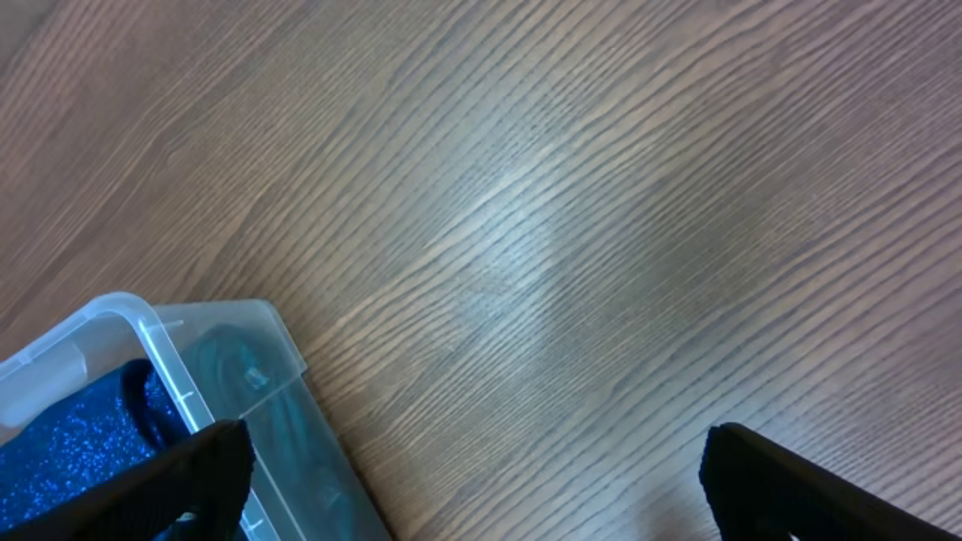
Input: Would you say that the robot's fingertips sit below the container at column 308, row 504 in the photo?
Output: no
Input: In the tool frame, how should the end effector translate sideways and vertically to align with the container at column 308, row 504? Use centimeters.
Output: left: 12.0 centimeters and down: 22.2 centimeters
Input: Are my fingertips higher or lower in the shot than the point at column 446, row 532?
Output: higher
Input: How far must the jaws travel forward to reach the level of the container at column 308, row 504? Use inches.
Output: 6.7 inches
